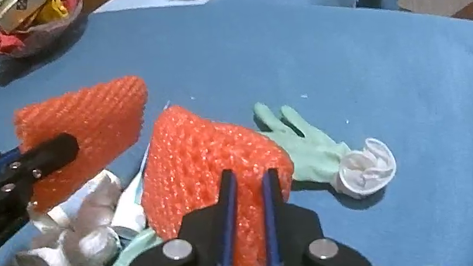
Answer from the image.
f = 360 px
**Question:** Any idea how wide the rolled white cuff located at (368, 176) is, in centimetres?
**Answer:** 4.9

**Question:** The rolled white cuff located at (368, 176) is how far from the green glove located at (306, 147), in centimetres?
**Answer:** 5.4

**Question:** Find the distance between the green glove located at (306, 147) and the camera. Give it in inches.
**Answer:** 10.7

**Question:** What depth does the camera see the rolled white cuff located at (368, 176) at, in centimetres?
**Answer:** 23.7

